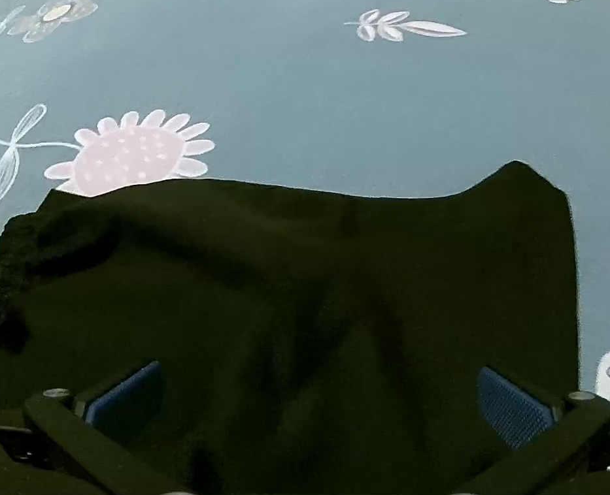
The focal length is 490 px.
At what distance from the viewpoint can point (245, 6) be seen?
52.8 cm

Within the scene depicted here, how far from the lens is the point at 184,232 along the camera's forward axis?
239 millimetres

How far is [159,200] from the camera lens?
0.832 ft

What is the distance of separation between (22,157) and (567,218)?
1.410ft

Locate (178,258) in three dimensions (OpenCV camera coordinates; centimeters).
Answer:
(-6.4, 0.5, 23.8)

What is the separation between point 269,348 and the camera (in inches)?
8.24

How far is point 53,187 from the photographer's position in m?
0.35

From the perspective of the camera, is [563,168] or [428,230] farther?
[563,168]

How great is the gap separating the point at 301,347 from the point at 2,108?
17.97 inches

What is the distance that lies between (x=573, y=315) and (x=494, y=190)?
90 mm

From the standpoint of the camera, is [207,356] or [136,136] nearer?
[207,356]

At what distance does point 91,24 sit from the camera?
56.3 cm

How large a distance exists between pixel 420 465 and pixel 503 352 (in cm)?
6.9

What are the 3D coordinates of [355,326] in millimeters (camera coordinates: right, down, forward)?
(23, 37, 223)

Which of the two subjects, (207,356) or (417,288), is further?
(417,288)

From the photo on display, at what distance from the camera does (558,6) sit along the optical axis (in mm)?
487

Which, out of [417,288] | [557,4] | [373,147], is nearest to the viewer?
[417,288]

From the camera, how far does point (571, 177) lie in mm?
299

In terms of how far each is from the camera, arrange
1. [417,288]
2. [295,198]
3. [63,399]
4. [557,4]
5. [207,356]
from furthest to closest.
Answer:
[557,4], [295,198], [417,288], [207,356], [63,399]

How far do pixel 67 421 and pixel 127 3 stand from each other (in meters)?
0.68

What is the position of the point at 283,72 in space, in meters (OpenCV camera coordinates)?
(-0.020, -0.156, 0.414)

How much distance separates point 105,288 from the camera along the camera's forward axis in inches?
9.06

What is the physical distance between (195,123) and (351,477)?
0.29 m
